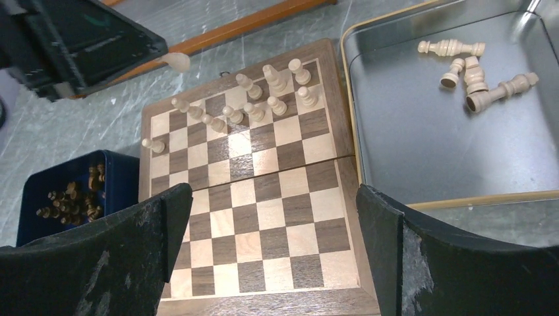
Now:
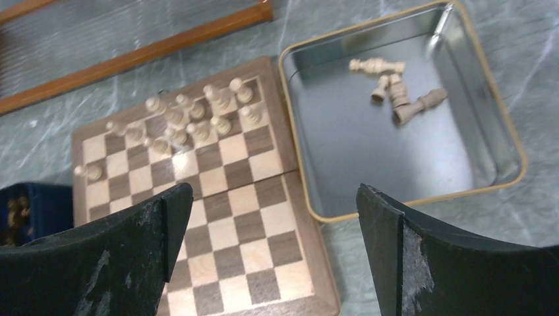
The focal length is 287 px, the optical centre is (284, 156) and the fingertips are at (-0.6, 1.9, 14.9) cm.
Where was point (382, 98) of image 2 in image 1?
[454, 83]
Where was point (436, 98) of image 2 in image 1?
[521, 84]
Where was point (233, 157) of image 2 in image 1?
[286, 139]
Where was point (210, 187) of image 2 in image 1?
[262, 167]
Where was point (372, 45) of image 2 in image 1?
[447, 25]
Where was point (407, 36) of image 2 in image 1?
[491, 14]
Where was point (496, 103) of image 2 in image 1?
out of view
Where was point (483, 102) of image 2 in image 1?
out of view
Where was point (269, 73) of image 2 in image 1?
[330, 56]
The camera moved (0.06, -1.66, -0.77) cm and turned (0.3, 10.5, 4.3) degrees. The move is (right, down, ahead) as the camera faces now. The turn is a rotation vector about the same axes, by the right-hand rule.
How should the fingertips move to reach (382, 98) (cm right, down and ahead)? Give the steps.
Same point in image 1: (454, 83)
Lens distortion: small, but there's too little parallax to triangulate reliably
Depth ≈ 30.7 cm
Right of the camera = (x - centre x) · depth / focal length = (382 - 284) · 30.7 / 287 = 10.5 cm
Down from the camera = (y - centre y) · depth / focal length = (98 - 156) · 30.7 / 287 = -6.2 cm
From the fingertips = (right, down, depth) - fingertips = (10.5, -6.2, 30.7) - (-0.6, 1.9, 14.9) = (11.1, -8.1, 15.8) cm
Between the fingers? no
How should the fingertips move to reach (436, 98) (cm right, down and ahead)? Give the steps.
Same point in image 1: (521, 84)
Lens distortion: small
With the camera's turn undone = (521, 84) rotated by (-0.3, -10.5, -4.3) degrees = (438, 80)
Shift in y = 80 - 98 = -18 px
Pixels from centre = 80 - 156 = -76 px
Depth = (focal length · move down - pixels from centre · move ahead) / shift = (287 · (-1.66) - (-76) · (-0.77)) / (-18) = (-476.42 - 58.52) / (-18) = -534.94 / (-18) = 29.7 cm
Right of the camera = (x - centre x) · depth / focal length = (436 - 284) · 29.7 / 287 = 15.7 cm
Down from the camera = (y - centre y) · depth / focal length = (98 - 156) · 29.7 / 287 = -6.0 cm
From the fingertips = (right, down, depth) - fingertips = (15.7, -6.0, 29.7) - (-0.6, 1.9, 14.9) = (16.3, -7.9, 14.8) cm
Between the fingers? no
